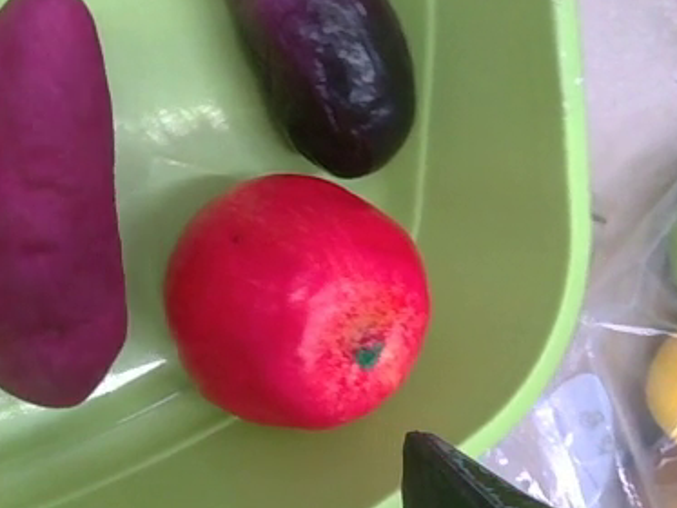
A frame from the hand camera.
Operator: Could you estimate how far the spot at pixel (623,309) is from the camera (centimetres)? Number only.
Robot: 37.6
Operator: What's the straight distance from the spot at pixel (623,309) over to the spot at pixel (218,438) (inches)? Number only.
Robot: 8.3
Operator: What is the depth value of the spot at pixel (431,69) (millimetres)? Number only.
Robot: 263
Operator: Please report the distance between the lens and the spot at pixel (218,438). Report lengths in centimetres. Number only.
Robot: 25.4
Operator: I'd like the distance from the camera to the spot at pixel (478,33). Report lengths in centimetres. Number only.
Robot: 24.4
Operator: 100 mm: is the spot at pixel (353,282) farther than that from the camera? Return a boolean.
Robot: True
